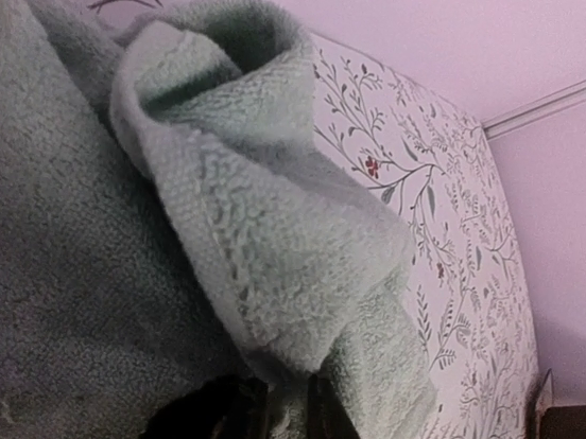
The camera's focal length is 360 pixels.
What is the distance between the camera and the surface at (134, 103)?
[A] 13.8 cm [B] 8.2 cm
B

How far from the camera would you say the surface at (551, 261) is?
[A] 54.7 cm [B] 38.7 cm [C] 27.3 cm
A

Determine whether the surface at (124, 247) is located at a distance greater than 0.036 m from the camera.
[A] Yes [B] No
A

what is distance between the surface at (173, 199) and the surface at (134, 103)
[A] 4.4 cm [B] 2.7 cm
B

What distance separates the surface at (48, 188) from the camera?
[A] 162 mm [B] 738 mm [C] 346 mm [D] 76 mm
D

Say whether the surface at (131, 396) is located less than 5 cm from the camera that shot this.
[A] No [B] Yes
A

